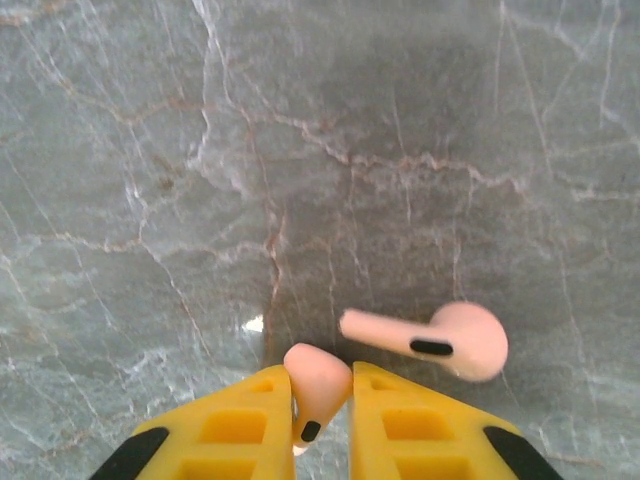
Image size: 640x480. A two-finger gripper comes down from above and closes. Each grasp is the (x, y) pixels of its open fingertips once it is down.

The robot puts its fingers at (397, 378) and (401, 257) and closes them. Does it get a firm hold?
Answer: Yes

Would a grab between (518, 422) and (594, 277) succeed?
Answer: No

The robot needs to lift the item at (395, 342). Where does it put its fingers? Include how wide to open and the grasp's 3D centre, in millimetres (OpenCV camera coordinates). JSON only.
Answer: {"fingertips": [[397, 388], [448, 240]], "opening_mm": 37, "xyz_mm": [20, 18, 82]}

